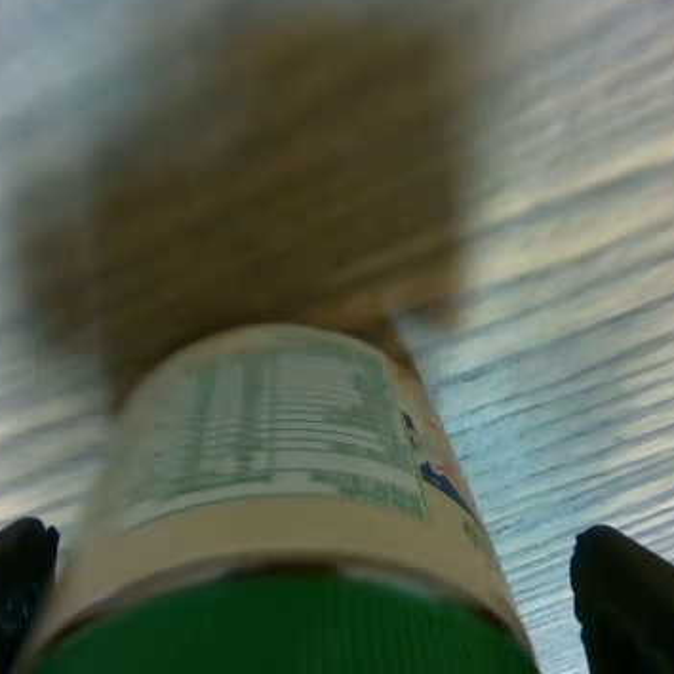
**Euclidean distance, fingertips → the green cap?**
3.7 centimetres

